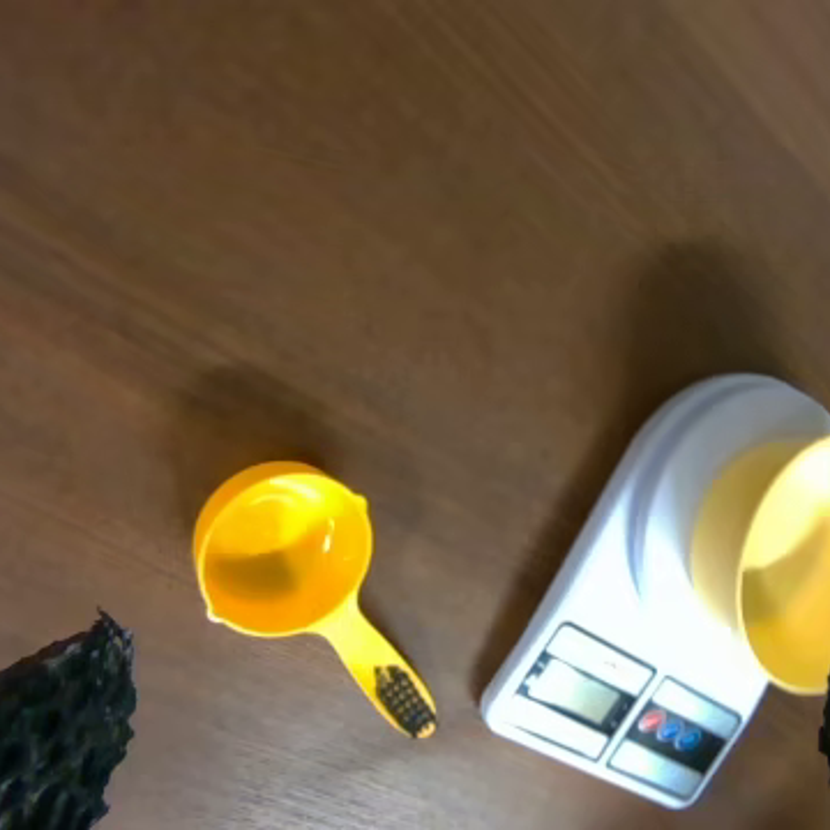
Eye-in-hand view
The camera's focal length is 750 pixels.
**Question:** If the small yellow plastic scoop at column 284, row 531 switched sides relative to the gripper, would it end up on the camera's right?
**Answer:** yes

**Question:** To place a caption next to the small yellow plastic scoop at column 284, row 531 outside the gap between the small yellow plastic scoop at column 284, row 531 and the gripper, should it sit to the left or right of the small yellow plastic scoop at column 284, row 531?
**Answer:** left

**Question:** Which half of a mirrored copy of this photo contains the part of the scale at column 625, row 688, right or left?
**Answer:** left

